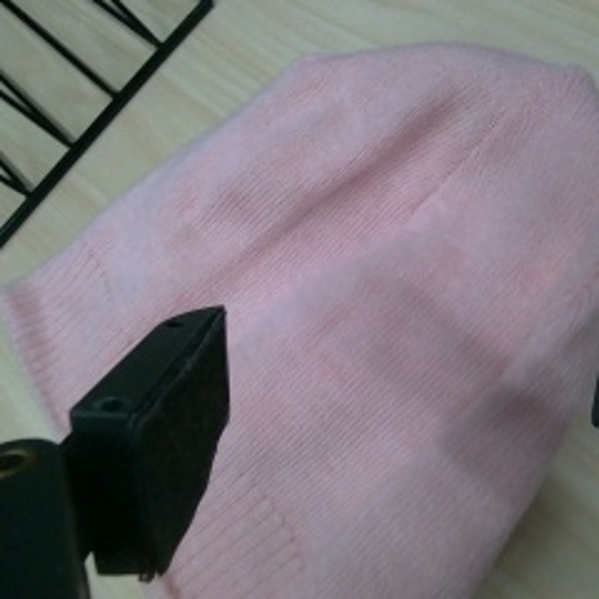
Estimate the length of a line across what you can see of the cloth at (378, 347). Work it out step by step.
Real size ~ 15.7 cm
Endpoints: (242, 108), (496, 555)
Apparent size = sqrt((496 - 242)**2 + (555 - 108)**2) = 514 px
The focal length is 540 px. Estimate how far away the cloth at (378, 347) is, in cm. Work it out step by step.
Depth = focal length * real size / apparent size = 540 * 15.7 / 514 = 16.5 cm
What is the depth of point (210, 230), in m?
0.185
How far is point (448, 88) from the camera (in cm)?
16.2
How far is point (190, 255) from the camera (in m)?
0.186
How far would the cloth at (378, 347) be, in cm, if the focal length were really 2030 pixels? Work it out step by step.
Depth = focal length * real size / apparent size = 2030 * 15.7 / 514 = 62.0 cm
